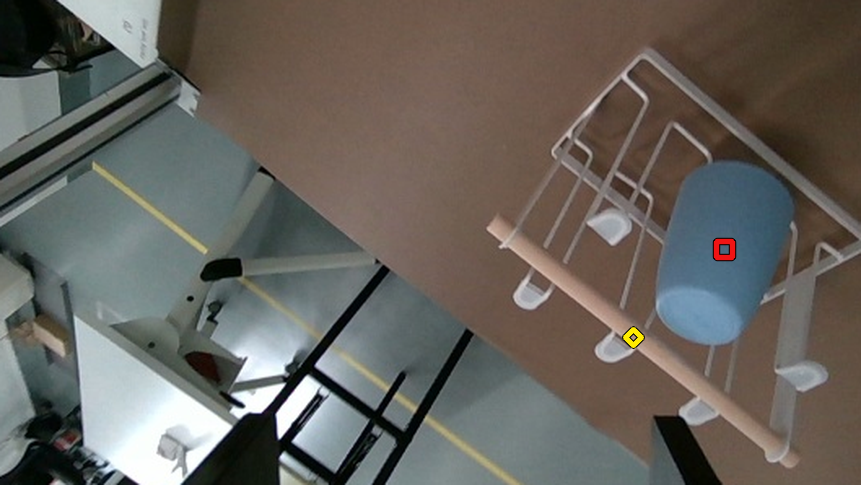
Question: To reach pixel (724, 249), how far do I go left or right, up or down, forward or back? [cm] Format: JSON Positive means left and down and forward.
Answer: {"left_cm": -14.1, "down_cm": -0.6, "forward_cm": 21.8}

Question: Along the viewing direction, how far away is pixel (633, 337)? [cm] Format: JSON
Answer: {"estimate_cm": 39.1}

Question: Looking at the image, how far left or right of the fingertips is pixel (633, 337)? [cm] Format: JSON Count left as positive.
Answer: {"left_cm": -8.8}

